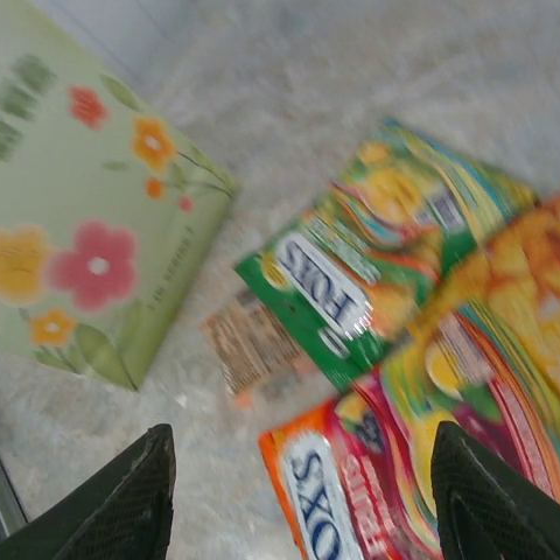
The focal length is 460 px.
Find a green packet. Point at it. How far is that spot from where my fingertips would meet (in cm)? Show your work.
Where the fingertips would meet: pixel (304, 447), depth ~ 9.5 cm
Green packet: pixel (354, 267), depth ~ 28.7 cm
Forward = object depth - fingertip depth = 28.7 - 9.5 = 19.2 cm
Right of the fingertips ~ 3.5 cm
Down from the fingertips ~ -4.3 cm
Distance = sqrt(forward**2 + right**2 + down**2) = sqrt(19.2**2 + 3.5**2 + (-4.3)**2) = 20.0 cm
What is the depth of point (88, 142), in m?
0.293
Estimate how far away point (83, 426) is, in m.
0.401
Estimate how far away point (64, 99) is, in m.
0.278
